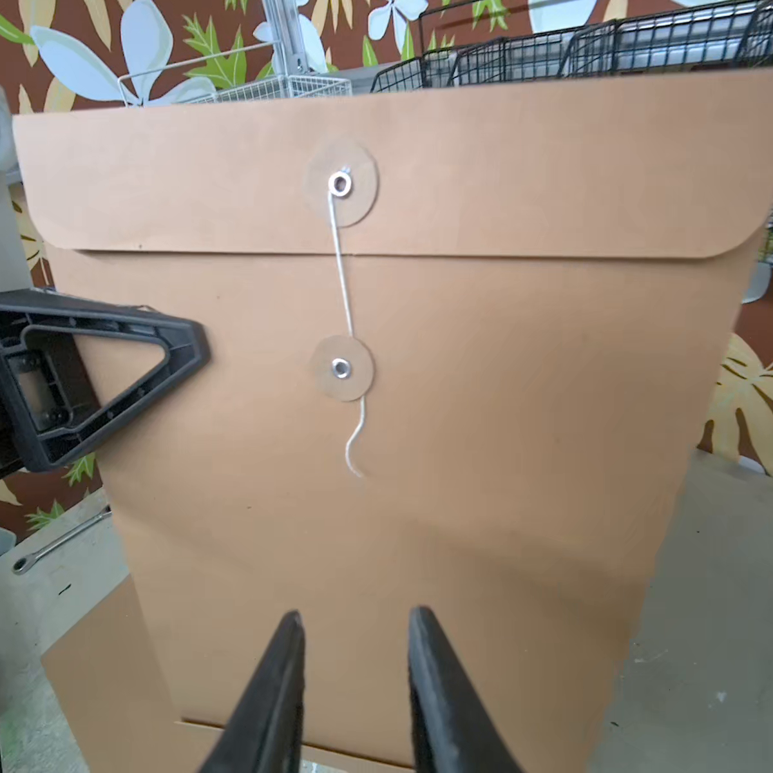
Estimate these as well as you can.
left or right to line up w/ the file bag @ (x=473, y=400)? right
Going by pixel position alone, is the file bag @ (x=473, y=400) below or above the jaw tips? above
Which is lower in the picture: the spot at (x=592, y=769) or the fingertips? the spot at (x=592, y=769)
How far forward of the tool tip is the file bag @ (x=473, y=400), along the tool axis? about 7.1 cm
